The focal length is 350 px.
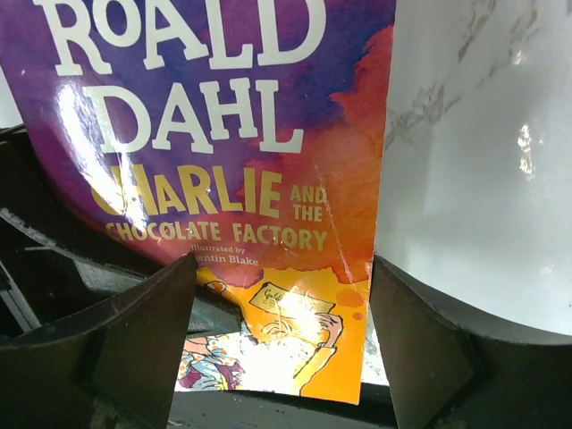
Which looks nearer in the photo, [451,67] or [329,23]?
[329,23]

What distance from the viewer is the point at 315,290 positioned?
14.5 centimetres

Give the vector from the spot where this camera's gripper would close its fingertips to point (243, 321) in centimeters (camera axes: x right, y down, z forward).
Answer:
(-1.7, 2.9, 1.4)

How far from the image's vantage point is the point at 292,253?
0.451 ft

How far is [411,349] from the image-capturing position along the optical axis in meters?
0.097

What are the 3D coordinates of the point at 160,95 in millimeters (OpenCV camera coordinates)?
(-40, -39, 113)

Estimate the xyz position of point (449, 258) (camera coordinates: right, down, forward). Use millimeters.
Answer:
(74, 19, 156)

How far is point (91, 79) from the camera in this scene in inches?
4.48

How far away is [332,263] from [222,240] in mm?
44

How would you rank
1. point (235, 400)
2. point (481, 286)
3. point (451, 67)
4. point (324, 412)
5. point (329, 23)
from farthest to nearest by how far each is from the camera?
1. point (235, 400)
2. point (324, 412)
3. point (481, 286)
4. point (451, 67)
5. point (329, 23)

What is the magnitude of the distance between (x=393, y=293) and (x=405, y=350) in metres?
0.018

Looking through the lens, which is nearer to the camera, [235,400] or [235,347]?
[235,347]

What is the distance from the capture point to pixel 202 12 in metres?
0.097

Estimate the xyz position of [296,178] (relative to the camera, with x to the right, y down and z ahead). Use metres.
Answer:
(0.004, -0.013, 0.120)

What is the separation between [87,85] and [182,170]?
41mm

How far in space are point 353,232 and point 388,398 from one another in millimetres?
156

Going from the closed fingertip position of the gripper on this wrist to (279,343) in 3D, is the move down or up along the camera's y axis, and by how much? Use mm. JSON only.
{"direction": "down", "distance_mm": 40}

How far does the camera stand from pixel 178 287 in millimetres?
125

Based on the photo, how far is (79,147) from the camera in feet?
0.415

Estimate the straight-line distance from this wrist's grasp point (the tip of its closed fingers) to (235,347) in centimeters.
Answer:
5.5

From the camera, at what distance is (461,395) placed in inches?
2.76

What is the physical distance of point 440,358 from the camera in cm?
7.9

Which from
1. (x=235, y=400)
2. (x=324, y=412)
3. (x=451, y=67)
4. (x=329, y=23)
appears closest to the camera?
(x=329, y=23)

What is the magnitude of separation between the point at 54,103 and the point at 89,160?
0.071ft

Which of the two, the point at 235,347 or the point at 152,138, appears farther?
the point at 235,347

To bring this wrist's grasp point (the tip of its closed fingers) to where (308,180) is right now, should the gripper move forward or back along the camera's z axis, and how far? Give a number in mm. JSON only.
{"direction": "back", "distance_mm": 29}

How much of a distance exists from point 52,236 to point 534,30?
178 mm
